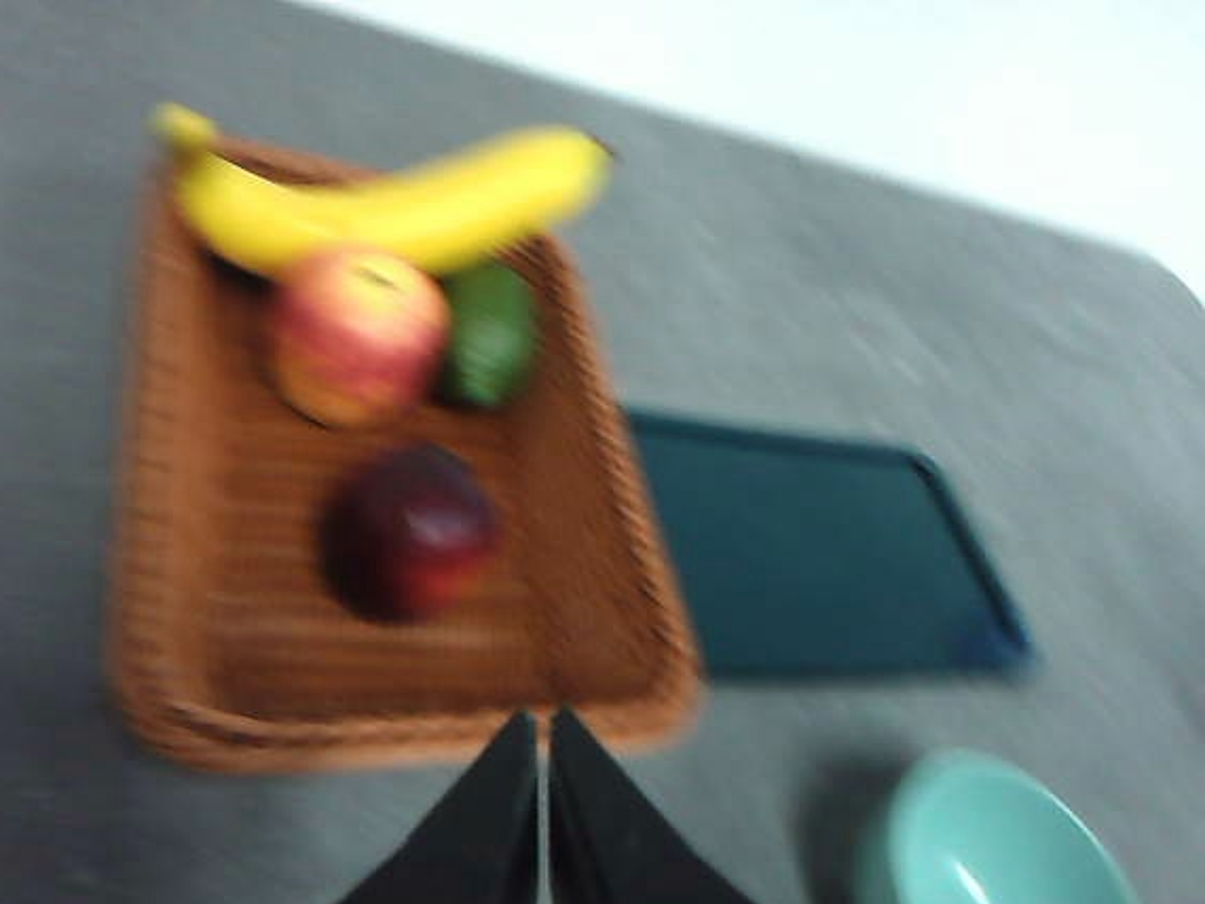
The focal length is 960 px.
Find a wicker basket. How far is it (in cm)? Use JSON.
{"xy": [244, 670], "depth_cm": 33.7}
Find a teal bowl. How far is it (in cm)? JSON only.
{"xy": [990, 902], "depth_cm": 42.0}
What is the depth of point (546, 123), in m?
0.68
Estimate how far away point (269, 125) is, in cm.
54.6
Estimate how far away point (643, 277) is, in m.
0.61
